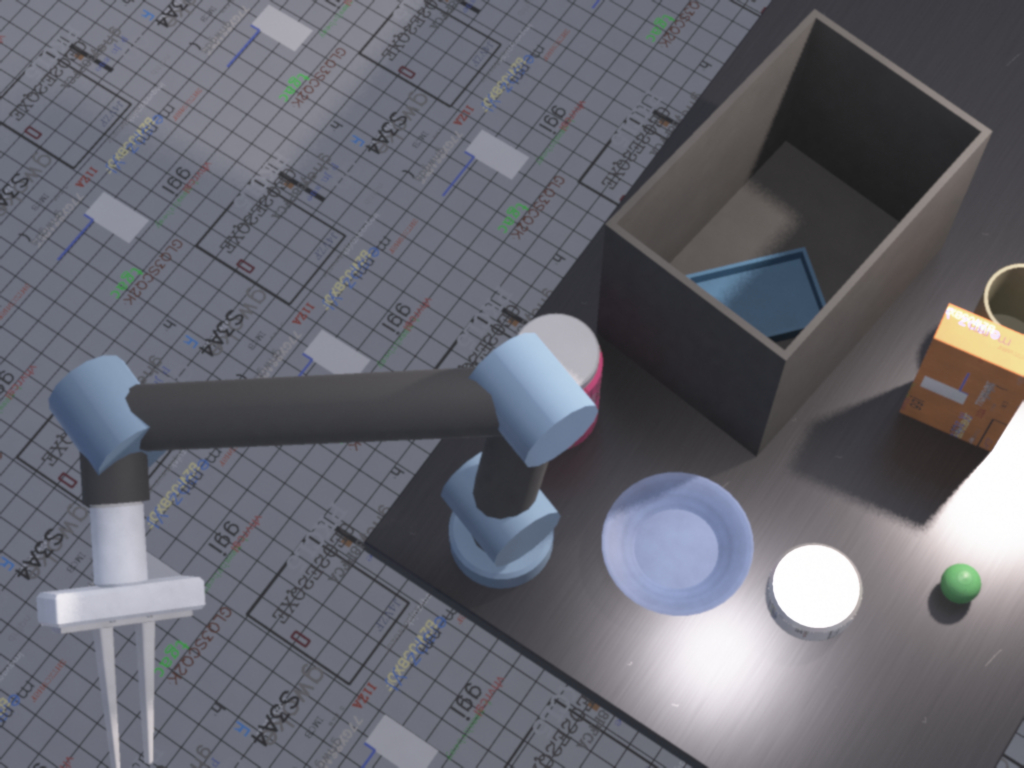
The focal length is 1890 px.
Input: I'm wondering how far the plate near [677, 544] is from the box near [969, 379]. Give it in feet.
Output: 1.0
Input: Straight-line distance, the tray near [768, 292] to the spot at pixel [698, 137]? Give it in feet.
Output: 0.8
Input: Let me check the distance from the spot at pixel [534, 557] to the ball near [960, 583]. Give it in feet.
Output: 1.3
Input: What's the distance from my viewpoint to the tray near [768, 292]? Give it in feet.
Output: 6.1
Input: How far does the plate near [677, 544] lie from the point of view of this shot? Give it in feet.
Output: 5.8
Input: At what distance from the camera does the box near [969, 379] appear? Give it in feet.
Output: 5.6
